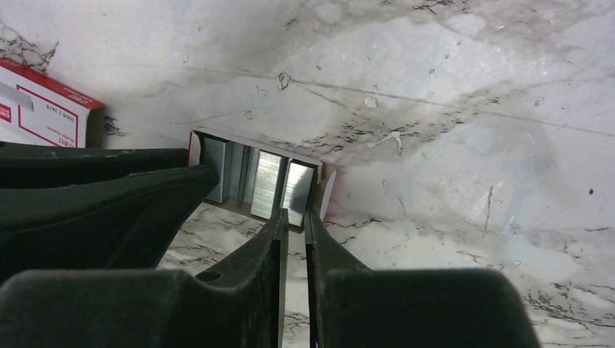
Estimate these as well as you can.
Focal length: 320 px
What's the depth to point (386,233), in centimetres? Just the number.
16.2
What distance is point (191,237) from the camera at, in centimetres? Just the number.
19.6
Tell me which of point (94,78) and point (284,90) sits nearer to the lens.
point (284,90)
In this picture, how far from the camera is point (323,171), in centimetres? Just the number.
15.8
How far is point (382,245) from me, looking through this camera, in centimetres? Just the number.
16.5
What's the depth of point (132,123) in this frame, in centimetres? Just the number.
17.6
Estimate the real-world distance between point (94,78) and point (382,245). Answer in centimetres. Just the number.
18.1
